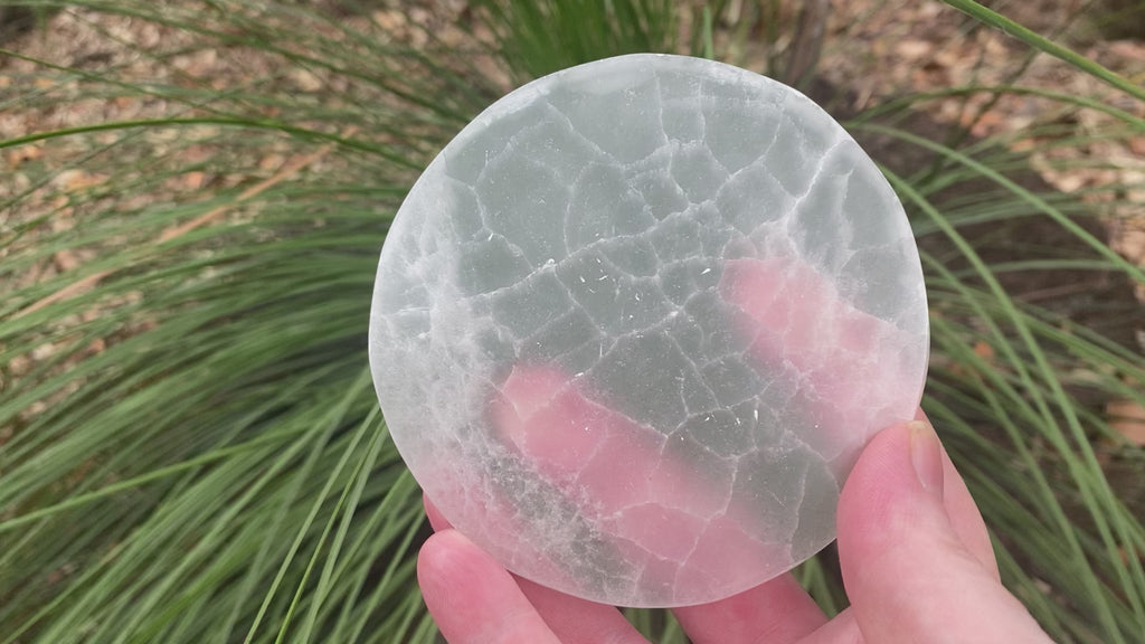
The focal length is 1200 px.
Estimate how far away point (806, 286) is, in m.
0.193
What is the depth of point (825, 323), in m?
0.194
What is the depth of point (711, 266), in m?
0.193
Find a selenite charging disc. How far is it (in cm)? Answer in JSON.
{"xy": [645, 329], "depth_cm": 19.4}
